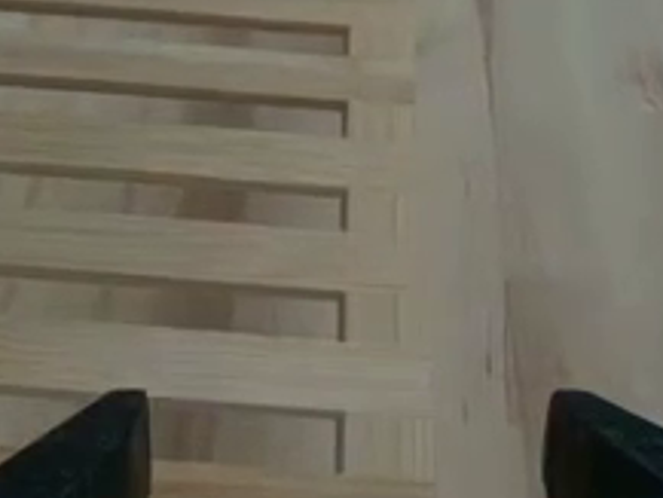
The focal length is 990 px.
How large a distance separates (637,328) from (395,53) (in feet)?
0.720

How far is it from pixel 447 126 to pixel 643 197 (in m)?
0.095

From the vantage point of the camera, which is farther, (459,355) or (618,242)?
(618,242)

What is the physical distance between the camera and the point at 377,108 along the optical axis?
22.8 centimetres

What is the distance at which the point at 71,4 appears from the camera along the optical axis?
0.239 meters

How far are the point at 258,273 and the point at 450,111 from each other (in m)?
0.306

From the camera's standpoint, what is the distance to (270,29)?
0.802 ft

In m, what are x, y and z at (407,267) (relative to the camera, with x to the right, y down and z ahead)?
(0.015, 0.004, 0.199)

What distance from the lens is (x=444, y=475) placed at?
1.191 ft

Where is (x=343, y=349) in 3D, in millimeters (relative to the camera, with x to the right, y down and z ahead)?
(2, 19, 185)

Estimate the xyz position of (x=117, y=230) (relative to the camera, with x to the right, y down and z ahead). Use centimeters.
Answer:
(-4.3, -0.4, 19.8)

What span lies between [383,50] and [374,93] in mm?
16

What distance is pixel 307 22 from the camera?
0.245 meters

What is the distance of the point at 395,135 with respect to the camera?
22.3cm

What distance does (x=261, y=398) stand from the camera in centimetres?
17.7

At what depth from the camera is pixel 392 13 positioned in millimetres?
251

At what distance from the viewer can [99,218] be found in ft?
0.654

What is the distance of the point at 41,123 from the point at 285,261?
6.4 centimetres

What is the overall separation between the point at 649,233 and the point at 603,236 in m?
0.022
